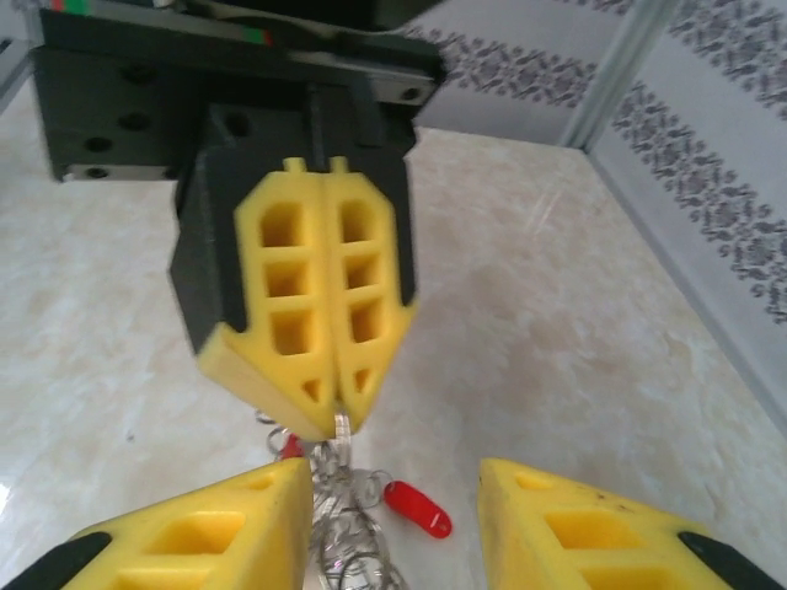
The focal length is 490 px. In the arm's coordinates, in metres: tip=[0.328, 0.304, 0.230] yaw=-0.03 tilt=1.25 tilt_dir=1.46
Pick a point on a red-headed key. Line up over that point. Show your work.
Red-headed key: pixel (418, 510)
Going straight down, the gripper lands: below the image
Error right in the image ≈ 0.066 m
Error up in the image ≈ 0.078 m
Image right, in the arm's axes = (cos(yaw), sin(yaw)) = (cos(-0.03), sin(-0.03)) = (1.000, -0.030)
Image up, in the arm's axes = (-sin(yaw), cos(yaw)) = (0.030, 1.000)
Move = error right × image right + error up × image up = 0.066 × (1.000, -0.030) + 0.078 × (0.030, 1.000) = (0.068, 0.076) m
New position = tip + move = (0.328, 0.304) + (0.068, 0.076) = (0.396, 0.380) m
Length of the move = √(0.068² + 0.076²) = 0.102 m
Already lined up (within 0.02 m)? 0.102 ≥ 0.02, so no
